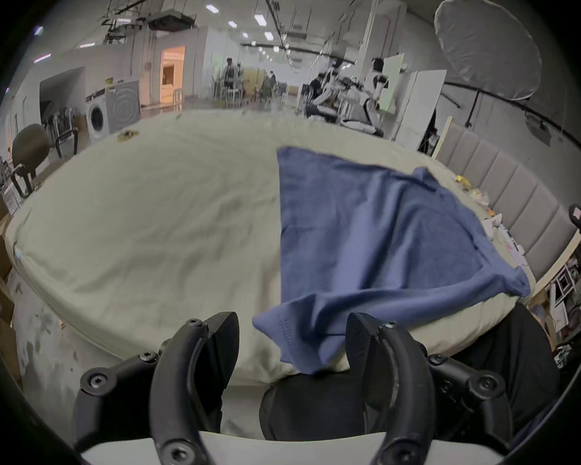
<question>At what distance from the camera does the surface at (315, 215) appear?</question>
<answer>25.4 cm.</answer>
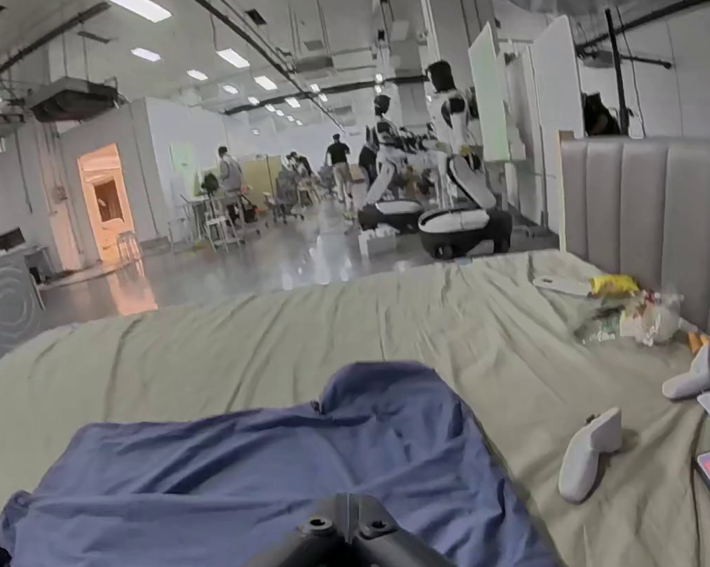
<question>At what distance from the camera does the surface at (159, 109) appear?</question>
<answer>661.0 cm.</answer>
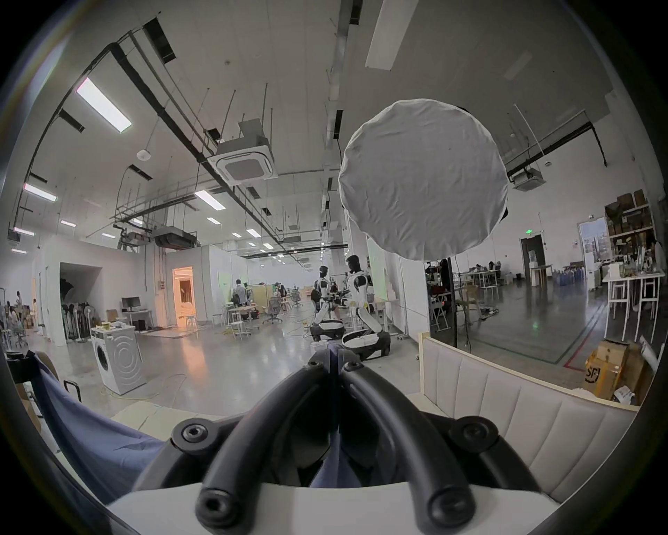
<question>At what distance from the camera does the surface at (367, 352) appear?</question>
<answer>262.1 cm.</answer>
